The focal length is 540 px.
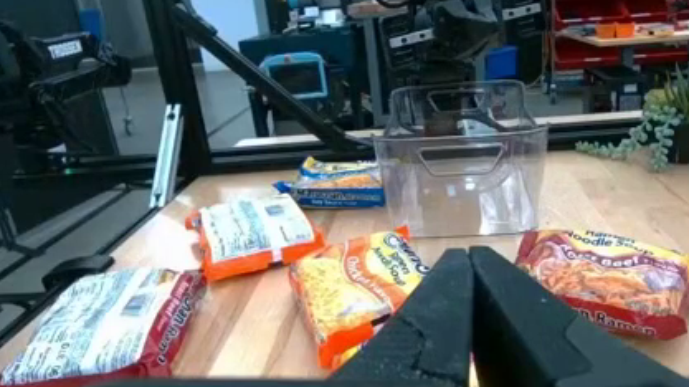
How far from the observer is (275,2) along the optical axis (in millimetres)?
4619

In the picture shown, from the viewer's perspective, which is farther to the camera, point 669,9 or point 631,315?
point 669,9

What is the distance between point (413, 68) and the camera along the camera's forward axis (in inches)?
21.71

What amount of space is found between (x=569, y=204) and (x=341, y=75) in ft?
7.785

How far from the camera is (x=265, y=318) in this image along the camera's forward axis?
434 mm

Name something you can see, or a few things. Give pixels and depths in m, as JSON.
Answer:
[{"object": "red packet", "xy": [607, 273], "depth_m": 0.350}]

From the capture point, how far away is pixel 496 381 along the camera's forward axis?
0.080 m

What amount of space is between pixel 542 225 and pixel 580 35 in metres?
2.811

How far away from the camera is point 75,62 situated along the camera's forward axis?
71.7 cm

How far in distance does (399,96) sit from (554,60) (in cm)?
371.6

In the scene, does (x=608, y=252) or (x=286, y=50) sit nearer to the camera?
(x=608, y=252)

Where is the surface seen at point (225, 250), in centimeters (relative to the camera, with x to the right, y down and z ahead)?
(-10.4, 5.1, 49.9)

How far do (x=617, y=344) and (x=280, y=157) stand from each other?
2.408 ft

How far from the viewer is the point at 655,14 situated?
3.249m

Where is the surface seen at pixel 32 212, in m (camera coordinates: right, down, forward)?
(-1.723, 0.102, 3.215)

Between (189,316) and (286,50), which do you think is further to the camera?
(286,50)

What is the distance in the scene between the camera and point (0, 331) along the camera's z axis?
465mm

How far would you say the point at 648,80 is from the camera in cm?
265.4
